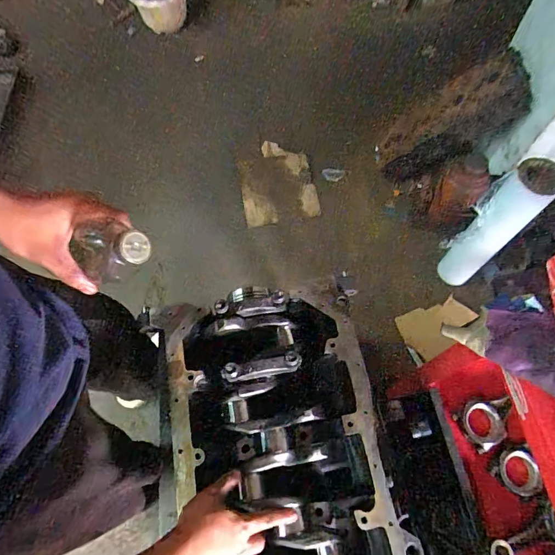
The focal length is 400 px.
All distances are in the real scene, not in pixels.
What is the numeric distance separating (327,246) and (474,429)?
863 millimetres

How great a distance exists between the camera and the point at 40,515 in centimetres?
41.7

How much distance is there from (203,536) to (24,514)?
17.8 centimetres

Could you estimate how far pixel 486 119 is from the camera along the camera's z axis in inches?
49.27

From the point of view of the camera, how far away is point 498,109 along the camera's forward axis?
3.960 ft

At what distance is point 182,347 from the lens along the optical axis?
60.0 cm

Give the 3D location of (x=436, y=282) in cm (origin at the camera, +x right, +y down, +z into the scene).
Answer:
(52.9, 1.7, 131.4)

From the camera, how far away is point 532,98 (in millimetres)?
1139

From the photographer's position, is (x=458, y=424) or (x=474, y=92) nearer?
(x=458, y=424)

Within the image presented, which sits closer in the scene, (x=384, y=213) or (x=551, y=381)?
(x=551, y=381)

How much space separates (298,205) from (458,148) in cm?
59.1

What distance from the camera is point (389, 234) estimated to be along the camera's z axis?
1.43 metres

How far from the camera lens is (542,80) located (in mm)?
1090

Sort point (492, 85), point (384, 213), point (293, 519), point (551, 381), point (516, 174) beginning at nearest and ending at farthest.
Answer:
point (551, 381)
point (293, 519)
point (516, 174)
point (492, 85)
point (384, 213)

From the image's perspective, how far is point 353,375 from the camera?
58.1 centimetres

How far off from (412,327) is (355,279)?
270 millimetres

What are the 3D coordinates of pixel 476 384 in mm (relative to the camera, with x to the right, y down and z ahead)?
(399, 215, 794)

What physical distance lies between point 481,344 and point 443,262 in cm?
83.2

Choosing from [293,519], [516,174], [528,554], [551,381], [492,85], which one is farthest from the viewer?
[492,85]

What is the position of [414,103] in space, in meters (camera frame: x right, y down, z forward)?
(0.463, -0.587, 1.333)

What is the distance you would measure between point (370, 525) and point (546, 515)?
0.42 m

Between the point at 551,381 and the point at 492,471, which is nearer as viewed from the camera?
the point at 551,381

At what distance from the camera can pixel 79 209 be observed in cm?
39.8
